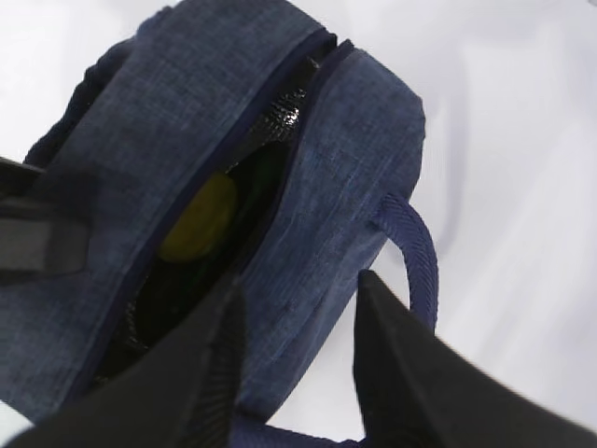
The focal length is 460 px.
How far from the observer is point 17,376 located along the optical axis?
17.9 cm

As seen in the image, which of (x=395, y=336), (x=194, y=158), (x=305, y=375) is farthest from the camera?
(x=305, y=375)

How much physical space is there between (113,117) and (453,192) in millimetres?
274

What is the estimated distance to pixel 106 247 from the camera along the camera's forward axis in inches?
6.85

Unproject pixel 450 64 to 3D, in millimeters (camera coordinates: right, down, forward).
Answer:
(122, -116, 376)

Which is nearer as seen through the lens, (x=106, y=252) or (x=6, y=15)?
(x=106, y=252)

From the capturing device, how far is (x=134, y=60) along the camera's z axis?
6.94 inches

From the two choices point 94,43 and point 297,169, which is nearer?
point 297,169

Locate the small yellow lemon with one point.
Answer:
(198, 227)

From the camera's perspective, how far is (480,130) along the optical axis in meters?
0.37

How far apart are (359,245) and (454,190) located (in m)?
0.20

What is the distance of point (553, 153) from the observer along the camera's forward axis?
36.6cm

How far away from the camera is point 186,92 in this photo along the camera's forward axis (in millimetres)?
173

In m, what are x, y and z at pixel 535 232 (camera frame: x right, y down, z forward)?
(0.184, 0.020, 0.361)

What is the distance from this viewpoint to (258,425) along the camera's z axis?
19.0 centimetres

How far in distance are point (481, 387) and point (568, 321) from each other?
13.44 inches

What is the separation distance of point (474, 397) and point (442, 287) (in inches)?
12.19

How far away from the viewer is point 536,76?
37.2cm
